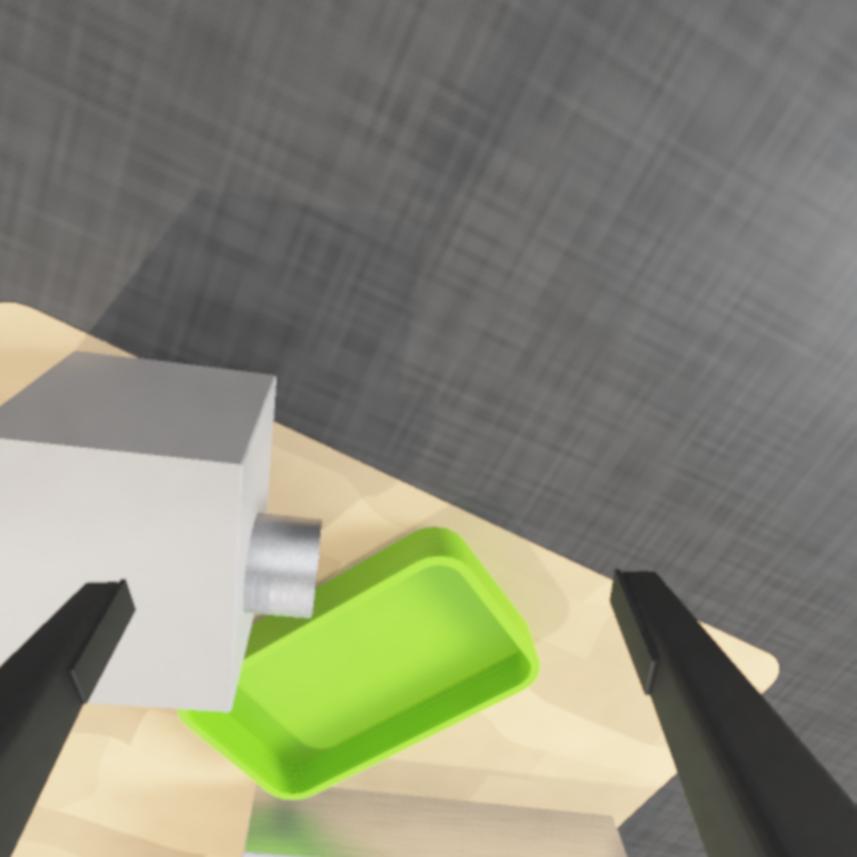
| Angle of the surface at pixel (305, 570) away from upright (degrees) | 57° |
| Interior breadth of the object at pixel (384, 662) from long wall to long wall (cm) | 6 centimetres |
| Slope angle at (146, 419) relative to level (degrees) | 90° |
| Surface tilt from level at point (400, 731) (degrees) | 90° |
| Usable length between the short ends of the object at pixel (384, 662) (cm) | 11 centimetres |
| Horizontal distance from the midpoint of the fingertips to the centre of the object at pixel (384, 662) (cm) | 10 centimetres |
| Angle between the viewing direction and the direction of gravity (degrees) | 26° |
